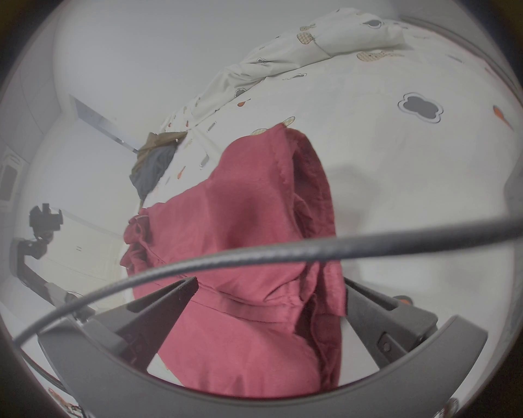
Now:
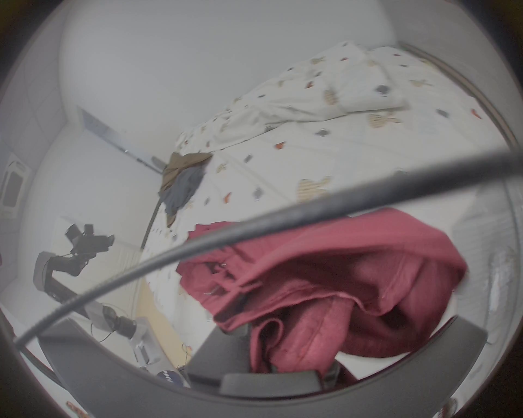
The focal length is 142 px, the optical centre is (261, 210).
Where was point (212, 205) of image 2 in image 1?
[169, 183]
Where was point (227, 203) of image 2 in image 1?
[179, 178]
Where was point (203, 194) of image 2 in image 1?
[168, 173]
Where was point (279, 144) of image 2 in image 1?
[243, 102]
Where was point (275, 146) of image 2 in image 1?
[238, 105]
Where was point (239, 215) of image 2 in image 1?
[182, 191]
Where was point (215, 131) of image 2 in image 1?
[192, 107]
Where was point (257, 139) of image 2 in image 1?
[225, 106]
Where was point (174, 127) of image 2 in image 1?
[161, 111]
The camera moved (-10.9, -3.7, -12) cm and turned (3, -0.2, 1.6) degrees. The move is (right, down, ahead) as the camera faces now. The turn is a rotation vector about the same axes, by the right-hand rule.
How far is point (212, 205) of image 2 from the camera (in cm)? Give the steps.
Same point in image 1: (169, 183)
Lens distortion: too large to triangulate
Depth by eye ≈ 53.5 cm
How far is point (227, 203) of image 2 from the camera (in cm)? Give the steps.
Same point in image 1: (179, 178)
Lens distortion: too large to triangulate
Depth by eye ≈ 47.4 cm
